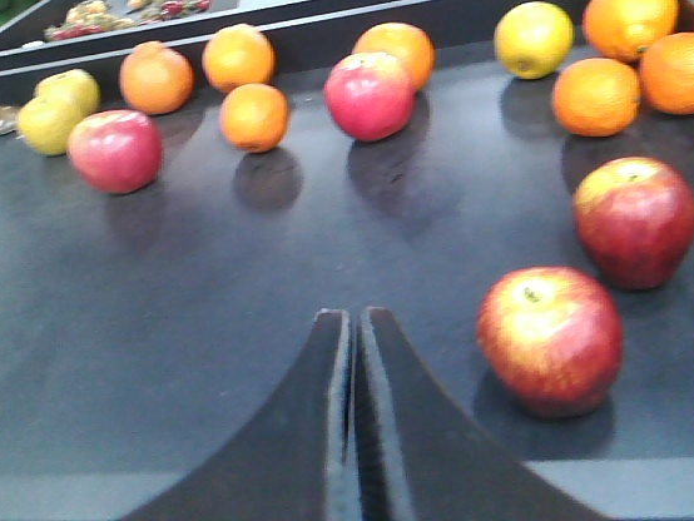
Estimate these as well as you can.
| breadth of the red-and-yellow apple at (634, 208) | 7 cm |
| depth to the lemon at (534, 35) | 68 cm |
| 3D distance between the red-and-yellow apple at (634, 208) and the lemon at (534, 35) | 35 cm |
| more distant: the red-and-yellow apple at (634, 208) or the orange at (684, 67) | the orange |
